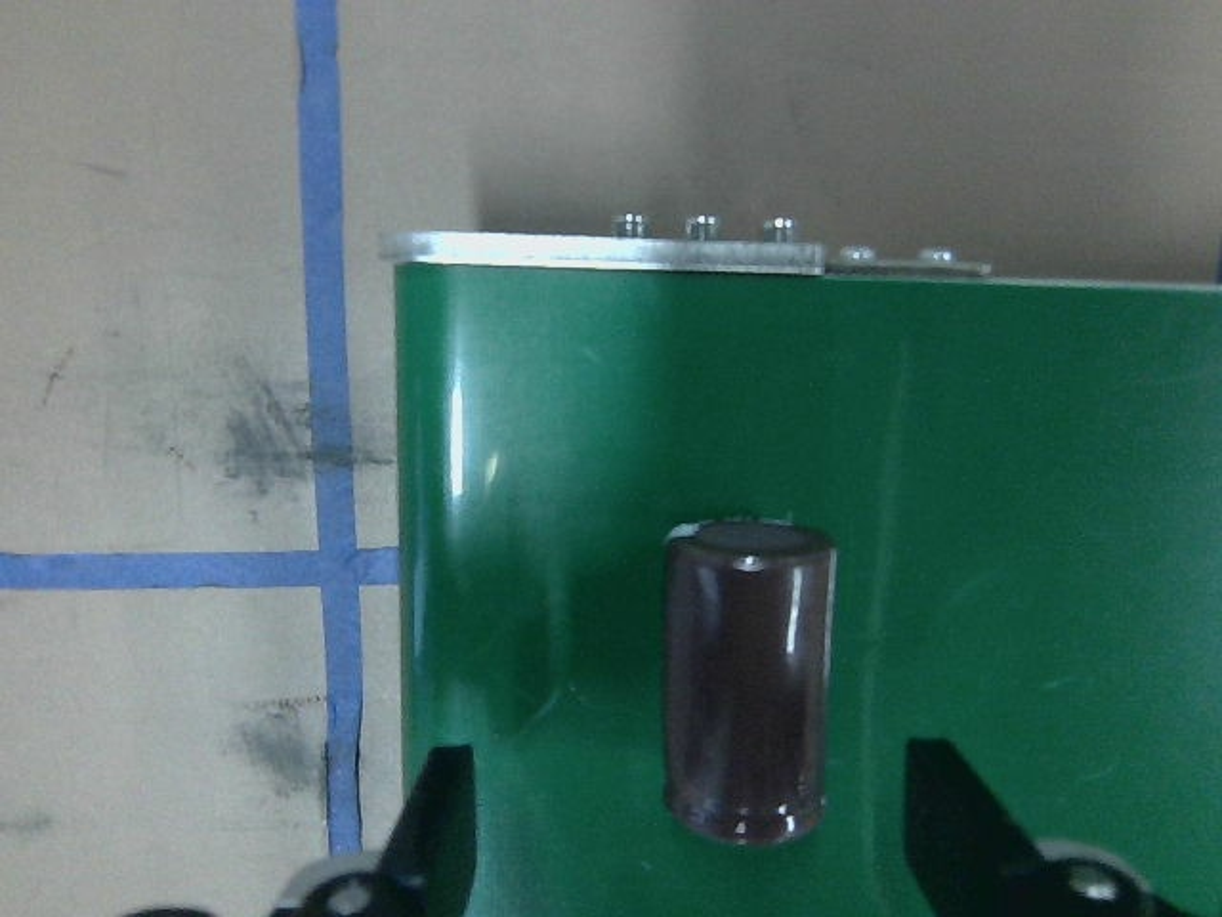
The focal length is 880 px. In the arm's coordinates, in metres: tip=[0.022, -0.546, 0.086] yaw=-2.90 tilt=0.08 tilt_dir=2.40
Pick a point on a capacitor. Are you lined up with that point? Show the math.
Capacitor: pixel (749, 682)
Going straight down, the gripper lands at: (677, 747)
Error right in the picture ≈ 0.013 m
Error up in the picture ≈ 0.015 m
Picture right, in the arm's axes = (cos(yaw), sin(yaw)) = (cos(-2.90), sin(-2.90)) = (-0.971, -0.239)
Picture up, in the arm's axes = (-sin(yaw), cos(yaw)) = (0.239, -0.971)
Move = error right · picture right + error up · picture up = 0.013 · (-0.971, -0.239) + 0.015 · (0.239, -0.971) = (-0.009, -0.018) m
Target = tip + move = (0.022, -0.546) + (-0.009, -0.018) = (0.013, -0.564) m
Length of the move = √((-0.009)² + (-0.018)²) = 0.02012 m
Lined up (within 0.02 m)? 0.02012 ≥ 0.02, so no
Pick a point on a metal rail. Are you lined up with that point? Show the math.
Metal rail: pixel (629, 247)
Going straight down, the gripper lands at: (677, 747)
Error right in the picture ≈ -0.007 m
Error up in the picture ≈ 0.096 m
Picture right, in the arm's axes = (cos(yaw), sin(yaw)) = (cos(-2.90), sin(-2.90)) = (-0.971, -0.239)
Picture up, in the arm's axes = (-sin(yaw), cos(yaw)) = (0.239, -0.971)
Move = error right · picture right + error up · picture up = -0.007 · (-0.971, -0.239) + 0.096 · (0.239, -0.971) = (0.030, -0.092) m
Target = tip + move = (0.022, -0.546) + (0.030, -0.092) = (0.052, -0.638) m
Length of the move = √(0.030² + (-0.092)²) = 0.097 m
Lined up (within 0.02 m)? 0.097 ≥ 0.02, so no
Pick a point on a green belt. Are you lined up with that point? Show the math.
Green belt: pixel (1030, 497)
Going straight down, the gripper lands at: (677, 747)
Error right in the picture ≈ 0.073 m
Error up in the picture ≈ 0.046 m
Picture right, in the arm's axes = (cos(yaw), sin(yaw)) = (cos(-2.90), sin(-2.90)) = (-0.971, -0.239)
Picture up, in the arm's axes = (-sin(yaw), cos(yaw)) = (0.239, -0.971)
Move = error right · picture right + error up · picture up = 0.073 · (-0.971, -0.239) + 0.046 · (0.239, -0.971) = (-0.060, -0.062) m
Target = tip + move = (0.022, -0.546) + (-0.060, -0.062) = (-0.038, -0.608) m
Length of the move = √((-0.060)² + (-0.062)²) = 0.086 m
Lined up (within 0.02 m)? 0.086 ≥ 0.02, so no
